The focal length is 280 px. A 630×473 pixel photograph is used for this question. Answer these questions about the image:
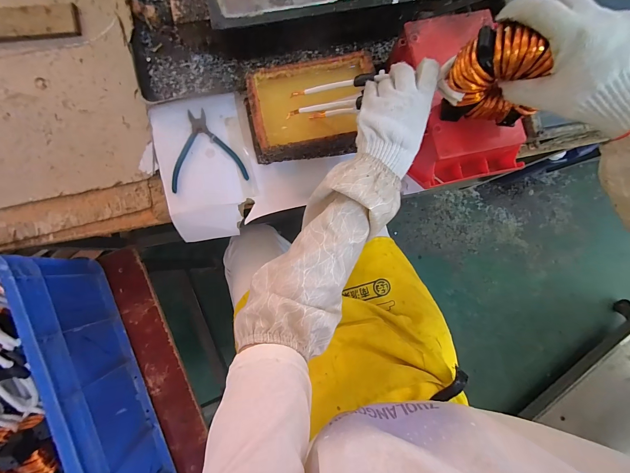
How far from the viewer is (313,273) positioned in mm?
294

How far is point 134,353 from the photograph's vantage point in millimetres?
569

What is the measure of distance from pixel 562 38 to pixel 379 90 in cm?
16.7

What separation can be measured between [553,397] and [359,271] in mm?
1317

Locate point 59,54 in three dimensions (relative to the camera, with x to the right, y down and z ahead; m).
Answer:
(-0.463, -0.330, 0.514)

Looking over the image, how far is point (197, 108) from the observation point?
494mm

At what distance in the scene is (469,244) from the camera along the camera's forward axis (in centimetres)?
131.0

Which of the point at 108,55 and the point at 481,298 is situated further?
the point at 481,298

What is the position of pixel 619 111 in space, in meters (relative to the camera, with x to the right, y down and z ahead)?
(0.267, -0.110, 0.248)

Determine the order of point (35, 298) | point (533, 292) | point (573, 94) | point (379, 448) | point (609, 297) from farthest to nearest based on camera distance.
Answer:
point (533, 292) > point (609, 297) > point (35, 298) > point (573, 94) > point (379, 448)

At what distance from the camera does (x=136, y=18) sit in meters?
0.464

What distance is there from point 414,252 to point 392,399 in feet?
3.217

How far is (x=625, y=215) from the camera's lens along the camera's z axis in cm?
27.4

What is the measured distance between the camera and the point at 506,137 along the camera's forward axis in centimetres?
40.4

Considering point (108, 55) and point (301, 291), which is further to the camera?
point (108, 55)

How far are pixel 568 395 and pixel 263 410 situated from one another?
5.038 ft

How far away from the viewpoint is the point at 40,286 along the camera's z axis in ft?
1.413

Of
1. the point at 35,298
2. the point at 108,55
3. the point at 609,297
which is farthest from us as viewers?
the point at 609,297

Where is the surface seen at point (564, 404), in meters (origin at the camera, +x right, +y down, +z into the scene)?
(1.027, 0.691, 1.168)

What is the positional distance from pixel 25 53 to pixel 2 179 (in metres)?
0.229

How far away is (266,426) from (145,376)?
487mm

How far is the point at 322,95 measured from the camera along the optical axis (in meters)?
0.461

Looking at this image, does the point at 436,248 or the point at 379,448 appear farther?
the point at 436,248
